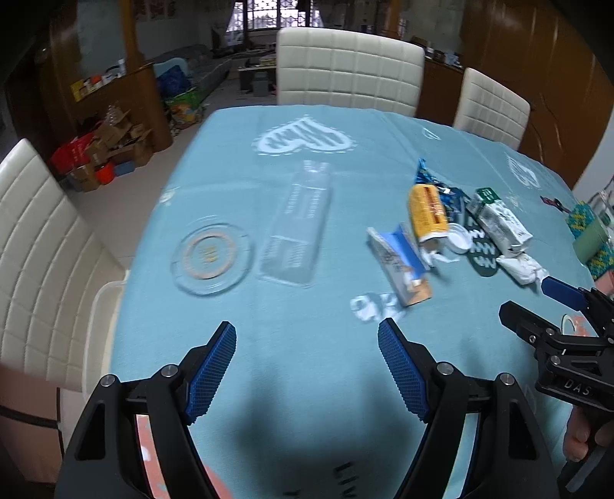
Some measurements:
real distance the spot at (352, 122) to the spot at (184, 137) (inches): 84.7
depth reading for the spot at (340, 95) (inches): 20.2
distance the spot at (340, 95) to the spot at (187, 139) (inches): 76.3
sensor-to-spot at (202, 237) distance (inches): 9.4
